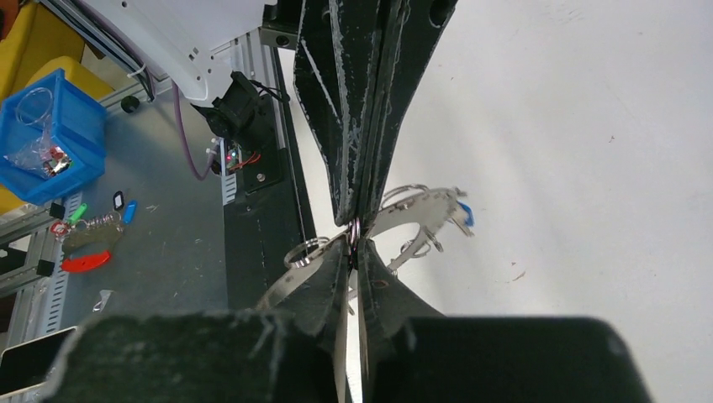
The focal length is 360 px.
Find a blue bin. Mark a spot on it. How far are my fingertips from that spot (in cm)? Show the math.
Where the fingertips would meet: at (354, 248), depth ≈ 14.9 cm
Blue bin: at (77, 111), depth ≈ 75.4 cm
Ahead = object depth - fingertip depth = 75.4 - 14.9 = 60.5 cm
Right of the fingertips ≈ -58.5 cm
Down from the fingertips ≈ -21.4 cm
Straight-line distance = √(ahead² + right² + down²) = √(60.5² + (-58.5)² + (-21.4)²) = 86.8 cm
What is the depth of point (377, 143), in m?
0.13
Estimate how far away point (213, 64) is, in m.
0.52
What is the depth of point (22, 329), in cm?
64.7
